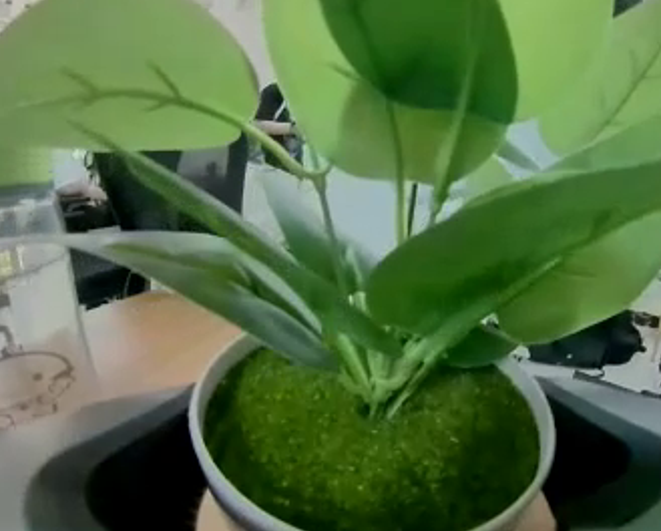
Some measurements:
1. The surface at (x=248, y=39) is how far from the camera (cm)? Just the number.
279.1
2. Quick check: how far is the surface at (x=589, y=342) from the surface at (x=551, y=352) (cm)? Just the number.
21.8
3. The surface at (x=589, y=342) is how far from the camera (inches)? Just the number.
49.5
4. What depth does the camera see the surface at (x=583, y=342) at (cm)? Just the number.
126.9
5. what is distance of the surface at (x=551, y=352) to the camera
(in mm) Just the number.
1355
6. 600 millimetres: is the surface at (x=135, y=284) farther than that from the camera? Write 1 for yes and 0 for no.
1
